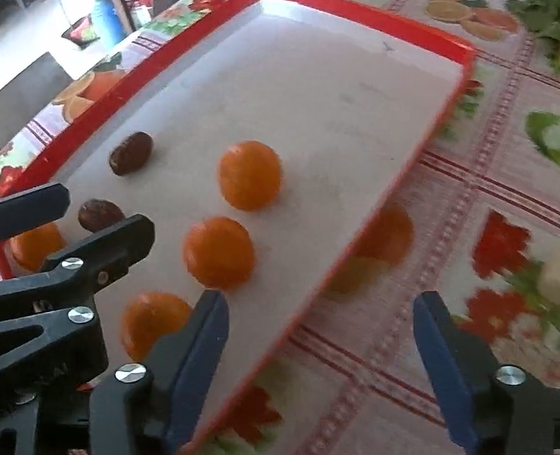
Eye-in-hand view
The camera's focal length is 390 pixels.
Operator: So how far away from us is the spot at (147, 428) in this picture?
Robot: 6.6 centimetres.
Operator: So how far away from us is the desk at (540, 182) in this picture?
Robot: 18.6 centimetres.
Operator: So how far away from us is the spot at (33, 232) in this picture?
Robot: 19.3 centimetres.
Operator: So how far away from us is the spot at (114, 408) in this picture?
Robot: 6.7 centimetres.
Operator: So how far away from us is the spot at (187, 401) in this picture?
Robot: 7.9 centimetres.
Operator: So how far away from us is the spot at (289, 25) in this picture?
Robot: 28.8 centimetres.
